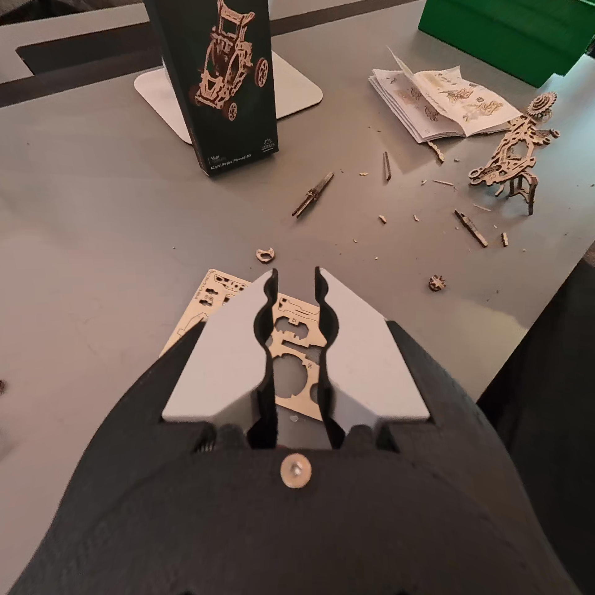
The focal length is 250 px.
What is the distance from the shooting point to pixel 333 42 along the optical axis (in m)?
0.449

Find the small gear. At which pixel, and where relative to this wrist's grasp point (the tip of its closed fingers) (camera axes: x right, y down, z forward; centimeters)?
[437, 283], offset (14.1, 0.1, 9.9)

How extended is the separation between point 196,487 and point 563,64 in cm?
73.6

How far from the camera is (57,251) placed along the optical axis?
22.9 cm

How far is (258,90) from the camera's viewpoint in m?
0.249

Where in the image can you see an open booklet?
[444,103]

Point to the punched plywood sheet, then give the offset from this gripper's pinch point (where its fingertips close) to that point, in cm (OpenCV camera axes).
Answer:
[291,338], offset (-0.5, 5.2, 6.6)

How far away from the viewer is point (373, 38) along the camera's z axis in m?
0.471

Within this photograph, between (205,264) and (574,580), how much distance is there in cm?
37.7

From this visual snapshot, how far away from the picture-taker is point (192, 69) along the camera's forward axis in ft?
0.692

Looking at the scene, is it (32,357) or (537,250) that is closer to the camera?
(32,357)

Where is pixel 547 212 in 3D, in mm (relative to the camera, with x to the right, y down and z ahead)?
(325, -110, 325)

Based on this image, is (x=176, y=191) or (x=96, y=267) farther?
(x=176, y=191)

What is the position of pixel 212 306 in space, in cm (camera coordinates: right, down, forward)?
(-7.6, 0.8, 22.3)

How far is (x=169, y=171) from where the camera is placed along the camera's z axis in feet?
0.930

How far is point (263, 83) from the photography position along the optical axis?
0.247 metres

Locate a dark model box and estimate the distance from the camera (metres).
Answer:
(225, 84), 0.230 metres

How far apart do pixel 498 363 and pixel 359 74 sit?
47.4 cm

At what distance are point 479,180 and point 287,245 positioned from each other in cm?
27.1

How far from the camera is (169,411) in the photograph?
6.4cm

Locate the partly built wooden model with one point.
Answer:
(511,151)

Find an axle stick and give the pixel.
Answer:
(312, 199)

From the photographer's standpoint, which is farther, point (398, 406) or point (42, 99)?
point (42, 99)
